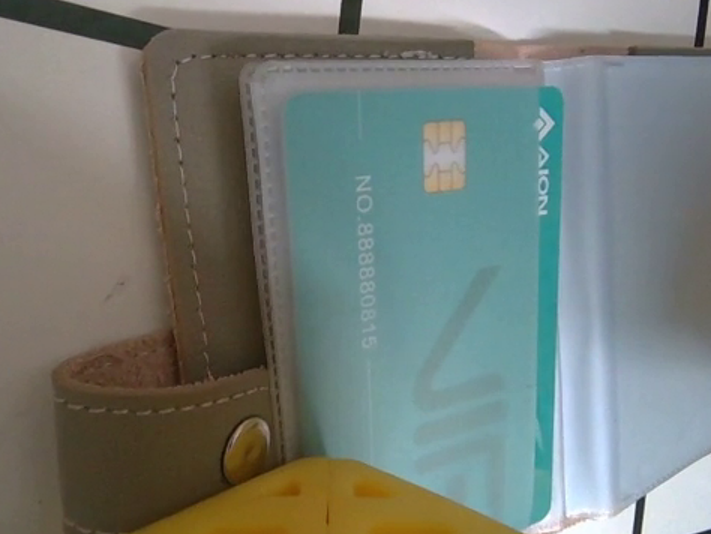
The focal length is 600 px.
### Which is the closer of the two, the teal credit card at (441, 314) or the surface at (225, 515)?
surface at (225, 515)

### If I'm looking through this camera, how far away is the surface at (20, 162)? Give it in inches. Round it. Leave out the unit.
3

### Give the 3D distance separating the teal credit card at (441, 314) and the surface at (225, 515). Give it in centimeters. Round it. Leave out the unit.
5

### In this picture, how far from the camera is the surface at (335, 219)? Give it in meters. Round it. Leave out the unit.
0.09

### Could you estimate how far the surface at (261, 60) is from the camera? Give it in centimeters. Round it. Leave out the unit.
8

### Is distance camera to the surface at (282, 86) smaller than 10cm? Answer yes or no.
yes

